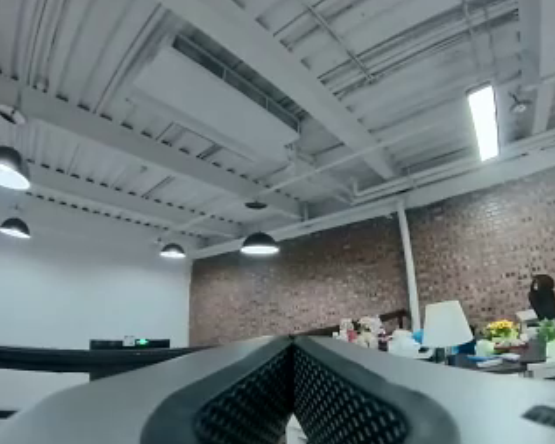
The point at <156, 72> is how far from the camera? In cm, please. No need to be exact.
159 centimeters
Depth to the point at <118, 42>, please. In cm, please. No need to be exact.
164 centimeters
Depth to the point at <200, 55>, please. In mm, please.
1642 millimeters
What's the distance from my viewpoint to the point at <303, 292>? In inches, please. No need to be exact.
179 inches
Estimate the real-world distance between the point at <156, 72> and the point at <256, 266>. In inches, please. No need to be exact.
170 inches
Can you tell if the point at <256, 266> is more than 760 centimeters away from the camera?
no
